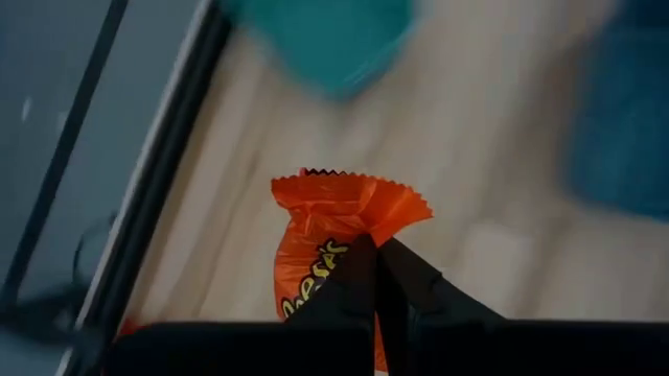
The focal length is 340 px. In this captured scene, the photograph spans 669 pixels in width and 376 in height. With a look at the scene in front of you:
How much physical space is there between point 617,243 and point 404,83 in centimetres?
20.0

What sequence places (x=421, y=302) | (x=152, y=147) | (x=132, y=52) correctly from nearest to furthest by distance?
(x=421, y=302) < (x=152, y=147) < (x=132, y=52)

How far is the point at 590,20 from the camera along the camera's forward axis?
10.16 inches

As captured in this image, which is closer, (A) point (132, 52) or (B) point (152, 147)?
(B) point (152, 147)

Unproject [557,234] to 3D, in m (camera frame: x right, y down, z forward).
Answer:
(0.165, 0.033, 0.252)

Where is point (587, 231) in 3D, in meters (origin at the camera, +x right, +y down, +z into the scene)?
(0.186, 0.030, 0.249)

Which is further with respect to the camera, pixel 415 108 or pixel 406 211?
pixel 415 108

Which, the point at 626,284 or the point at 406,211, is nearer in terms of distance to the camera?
the point at 406,211

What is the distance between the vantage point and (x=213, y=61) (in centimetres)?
30.1

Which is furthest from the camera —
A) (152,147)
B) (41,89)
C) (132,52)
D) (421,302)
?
(41,89)

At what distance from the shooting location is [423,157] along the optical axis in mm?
271

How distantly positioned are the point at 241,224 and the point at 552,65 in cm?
28.1

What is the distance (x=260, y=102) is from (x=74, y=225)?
120.0cm

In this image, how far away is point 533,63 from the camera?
0.862 feet

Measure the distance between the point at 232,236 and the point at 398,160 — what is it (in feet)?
0.509

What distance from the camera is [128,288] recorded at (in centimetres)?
29.9

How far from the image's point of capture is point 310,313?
0.198 ft

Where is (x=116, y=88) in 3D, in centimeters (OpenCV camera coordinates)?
(-76.3, -35.6, 116.1)

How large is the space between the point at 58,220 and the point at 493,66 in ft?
4.666

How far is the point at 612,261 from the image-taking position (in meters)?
0.245

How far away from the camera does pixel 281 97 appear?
29.3 cm

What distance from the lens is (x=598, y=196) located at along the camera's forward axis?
0.815ft

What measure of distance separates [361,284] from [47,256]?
4.883ft
